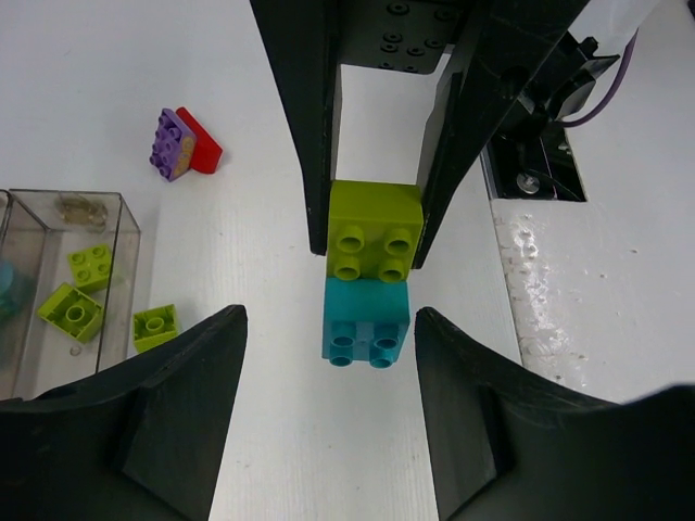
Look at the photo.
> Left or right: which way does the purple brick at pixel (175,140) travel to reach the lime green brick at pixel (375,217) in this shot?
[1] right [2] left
[1]
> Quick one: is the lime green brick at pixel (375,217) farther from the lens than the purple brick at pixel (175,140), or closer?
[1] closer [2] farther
[1]
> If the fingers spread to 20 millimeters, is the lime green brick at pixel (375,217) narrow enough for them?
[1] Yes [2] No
[2]
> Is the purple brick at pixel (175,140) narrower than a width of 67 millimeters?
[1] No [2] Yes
[2]
